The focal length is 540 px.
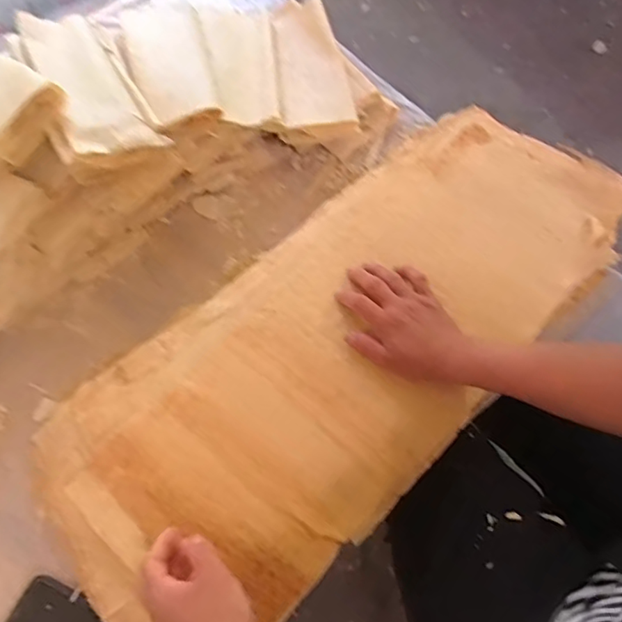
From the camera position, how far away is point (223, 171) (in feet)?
2.566

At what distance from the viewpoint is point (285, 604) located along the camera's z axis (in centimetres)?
53.7

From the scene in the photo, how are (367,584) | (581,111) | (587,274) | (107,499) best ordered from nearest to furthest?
1. (107,499)
2. (587,274)
3. (367,584)
4. (581,111)

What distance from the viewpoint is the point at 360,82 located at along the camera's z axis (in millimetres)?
808

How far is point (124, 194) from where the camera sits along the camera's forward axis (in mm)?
684

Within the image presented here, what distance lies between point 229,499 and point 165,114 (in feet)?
1.564

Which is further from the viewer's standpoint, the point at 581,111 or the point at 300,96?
the point at 581,111

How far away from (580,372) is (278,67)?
25.21 inches

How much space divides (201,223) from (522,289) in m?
0.443

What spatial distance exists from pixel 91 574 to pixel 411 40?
1644 mm

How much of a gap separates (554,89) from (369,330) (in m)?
1.320

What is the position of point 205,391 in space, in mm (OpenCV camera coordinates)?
(-117, 90, 616)

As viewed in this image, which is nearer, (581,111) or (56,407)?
(56,407)

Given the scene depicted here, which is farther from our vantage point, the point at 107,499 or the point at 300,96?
the point at 300,96

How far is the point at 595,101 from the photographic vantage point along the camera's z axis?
1.480 meters

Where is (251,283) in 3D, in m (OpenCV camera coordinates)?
(-0.072, -0.034, 0.676)

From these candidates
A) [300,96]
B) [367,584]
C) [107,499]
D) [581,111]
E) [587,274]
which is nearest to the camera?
[107,499]

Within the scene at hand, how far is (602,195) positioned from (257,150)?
0.482 meters

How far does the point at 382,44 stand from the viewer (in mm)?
1666

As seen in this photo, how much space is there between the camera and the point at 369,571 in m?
0.988

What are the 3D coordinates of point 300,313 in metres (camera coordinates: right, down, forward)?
(-0.011, 0.003, 0.647)

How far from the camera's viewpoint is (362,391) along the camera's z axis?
1.958 ft

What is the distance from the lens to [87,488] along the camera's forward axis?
58.1cm
